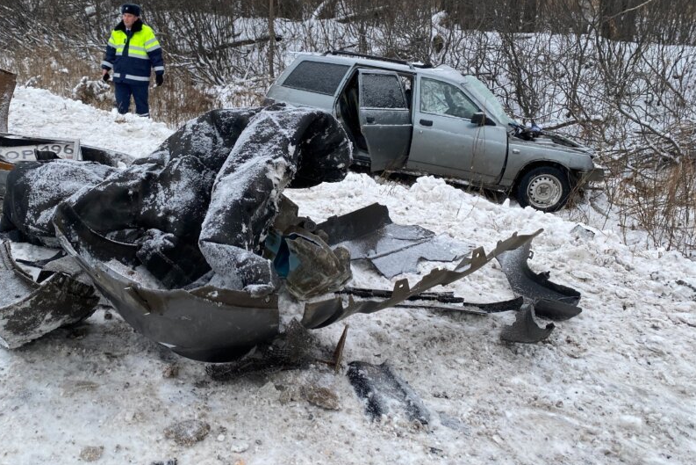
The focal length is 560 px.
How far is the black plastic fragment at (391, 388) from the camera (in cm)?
239.3
